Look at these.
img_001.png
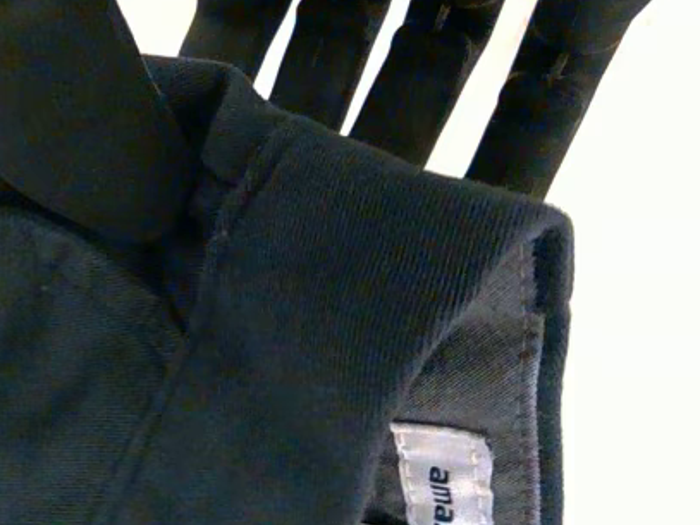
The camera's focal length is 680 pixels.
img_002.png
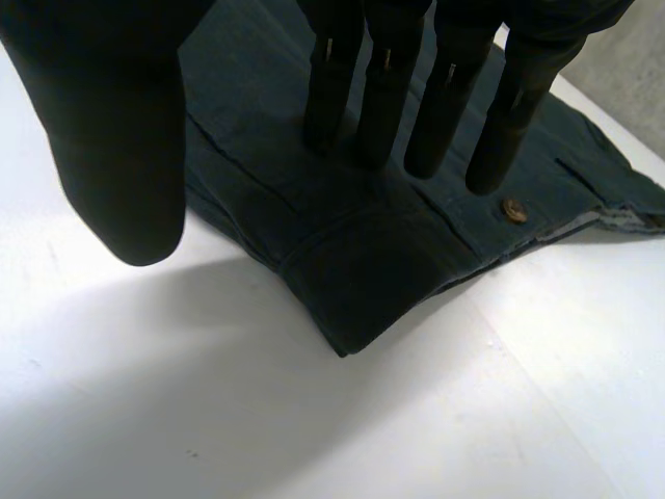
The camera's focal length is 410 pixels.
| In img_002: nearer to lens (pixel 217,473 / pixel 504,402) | Pixel 217,473 |
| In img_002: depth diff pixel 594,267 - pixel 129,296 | 10.7 cm |
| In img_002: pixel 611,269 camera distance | 26.4 cm |
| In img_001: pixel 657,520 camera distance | 60.3 cm |
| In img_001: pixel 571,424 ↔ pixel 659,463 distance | 7.3 cm |
